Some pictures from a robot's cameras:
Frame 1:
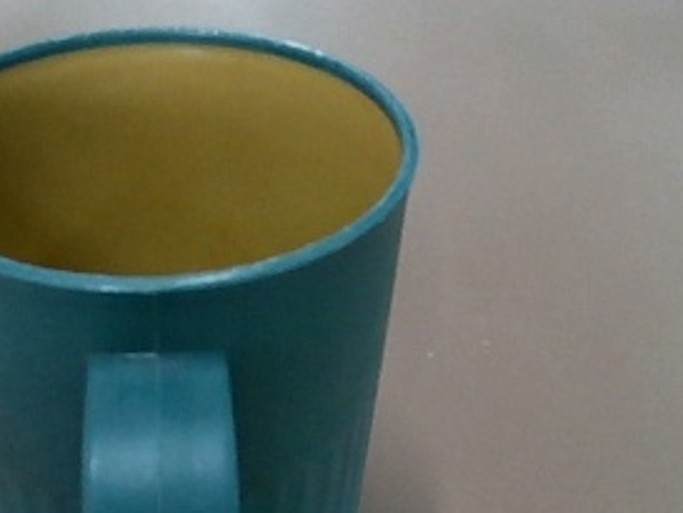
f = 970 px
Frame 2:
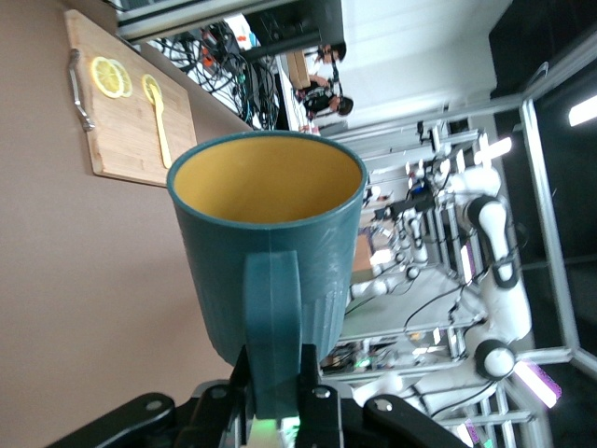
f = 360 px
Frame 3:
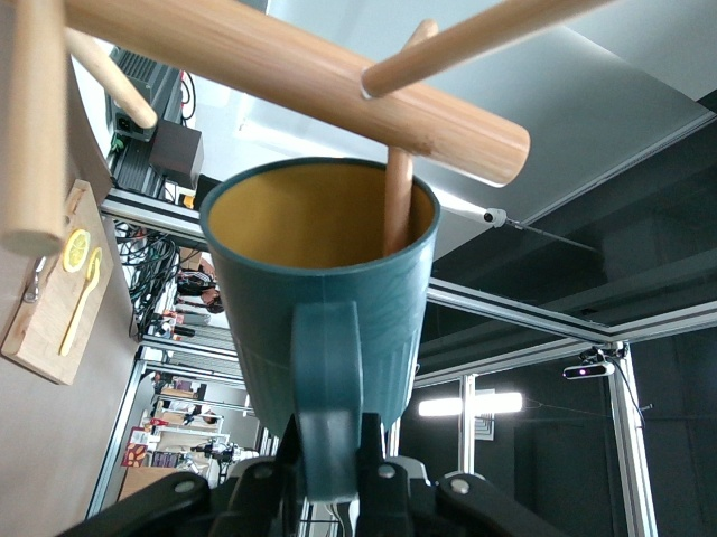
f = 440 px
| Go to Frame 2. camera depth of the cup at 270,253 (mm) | 120 |
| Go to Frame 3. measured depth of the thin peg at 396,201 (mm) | 161 |
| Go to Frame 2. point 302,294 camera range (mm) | 135 |
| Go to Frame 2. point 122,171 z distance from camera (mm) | 551 |
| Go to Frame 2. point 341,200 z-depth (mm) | 171 |
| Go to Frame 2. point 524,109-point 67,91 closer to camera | point 67,91 |
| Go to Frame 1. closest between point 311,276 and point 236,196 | point 311,276 |
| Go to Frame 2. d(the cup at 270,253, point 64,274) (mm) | 417 |
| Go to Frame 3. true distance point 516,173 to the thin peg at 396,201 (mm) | 47 |
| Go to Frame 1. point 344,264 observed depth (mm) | 127 |
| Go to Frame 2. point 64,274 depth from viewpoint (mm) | 431 |
